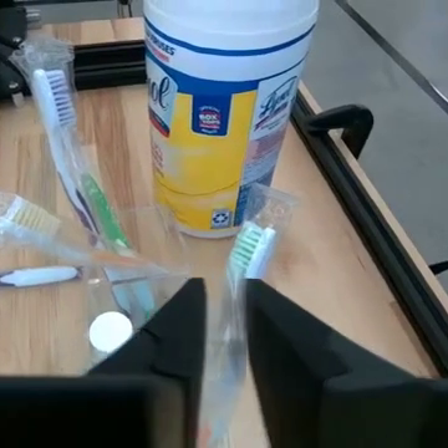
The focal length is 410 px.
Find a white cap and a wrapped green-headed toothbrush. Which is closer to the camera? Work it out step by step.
White cap: pixel (113, 329), depth ≈ 21.1 cm
Wrapped green-headed toothbrush: pixel (255, 250), depth ≈ 17.5 cm
Depths: 17.5 < 21.1
Closer to the camera: wrapped green-headed toothbrush
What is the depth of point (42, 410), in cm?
3.5
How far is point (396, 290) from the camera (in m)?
0.337
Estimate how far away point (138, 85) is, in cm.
51.5
